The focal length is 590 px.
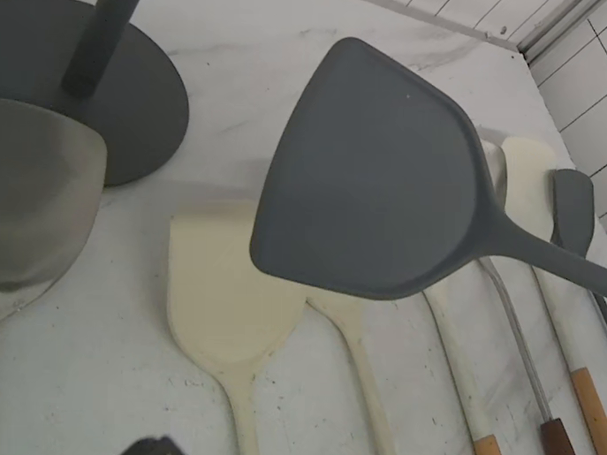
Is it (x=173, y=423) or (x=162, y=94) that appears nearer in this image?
(x=173, y=423)

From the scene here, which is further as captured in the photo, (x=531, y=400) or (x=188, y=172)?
(x=531, y=400)

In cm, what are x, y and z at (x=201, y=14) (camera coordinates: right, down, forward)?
(-8.0, -16.5, 49.8)

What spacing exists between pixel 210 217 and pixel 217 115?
12.0 cm

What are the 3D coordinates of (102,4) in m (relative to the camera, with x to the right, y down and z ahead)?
(-0.107, -0.117, 0.346)

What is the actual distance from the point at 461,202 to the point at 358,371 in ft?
0.650

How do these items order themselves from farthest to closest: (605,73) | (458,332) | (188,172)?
(605,73) > (458,332) > (188,172)

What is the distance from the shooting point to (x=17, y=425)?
325mm

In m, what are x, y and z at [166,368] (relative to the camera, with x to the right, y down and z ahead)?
(-0.070, 0.070, 0.369)

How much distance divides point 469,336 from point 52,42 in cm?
36.5

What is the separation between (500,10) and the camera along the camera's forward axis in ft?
2.458

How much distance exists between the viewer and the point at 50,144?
13.61 inches

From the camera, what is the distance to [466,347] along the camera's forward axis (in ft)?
1.602

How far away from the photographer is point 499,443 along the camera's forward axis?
462 mm

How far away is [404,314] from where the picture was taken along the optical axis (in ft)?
1.542

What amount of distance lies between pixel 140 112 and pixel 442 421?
29.2 cm

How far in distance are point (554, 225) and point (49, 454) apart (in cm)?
47.7

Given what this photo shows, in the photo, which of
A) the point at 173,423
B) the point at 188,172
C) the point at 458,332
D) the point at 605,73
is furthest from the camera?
the point at 605,73

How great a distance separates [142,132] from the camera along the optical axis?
1.367 feet

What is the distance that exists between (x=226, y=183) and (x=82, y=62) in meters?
0.117

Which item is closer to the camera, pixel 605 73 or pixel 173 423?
pixel 173 423

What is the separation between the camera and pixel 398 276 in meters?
0.267

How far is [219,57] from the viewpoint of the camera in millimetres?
488
